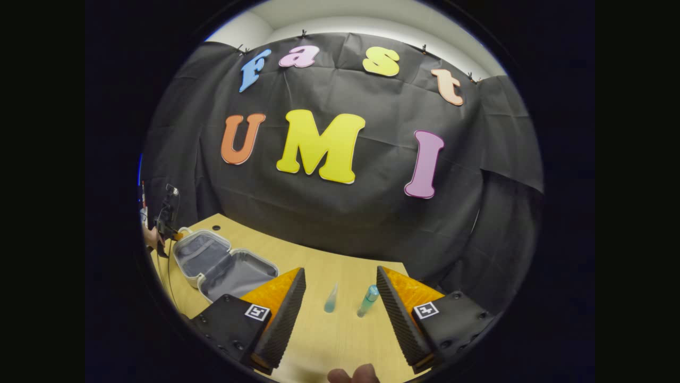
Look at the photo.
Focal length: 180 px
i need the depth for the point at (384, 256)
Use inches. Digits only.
33.8

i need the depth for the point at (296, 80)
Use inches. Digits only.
24.4

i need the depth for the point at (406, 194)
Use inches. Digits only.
29.2

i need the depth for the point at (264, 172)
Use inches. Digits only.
31.5

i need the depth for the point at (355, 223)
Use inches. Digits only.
32.1

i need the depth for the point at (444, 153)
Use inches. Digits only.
26.2

